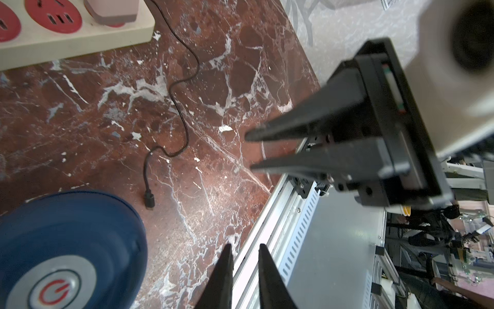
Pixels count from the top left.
Question: Quick one: fingertip distance to the power strip at (40,45)?
a: 13.7 cm b: 7.7 cm c: 42.9 cm d: 24.2 cm
Answer: d: 24.2 cm

